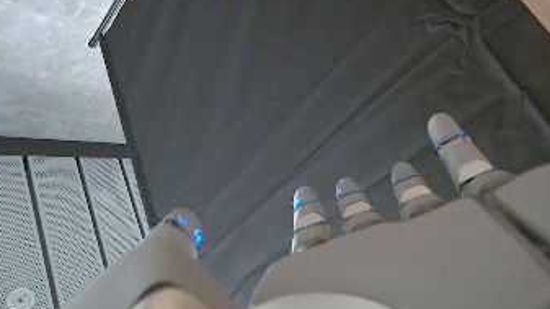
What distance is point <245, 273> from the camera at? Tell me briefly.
I'd say 67.7 cm.
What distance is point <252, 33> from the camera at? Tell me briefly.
I'd say 73.8 cm.
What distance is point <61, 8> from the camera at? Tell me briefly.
I'd say 115.1 cm.
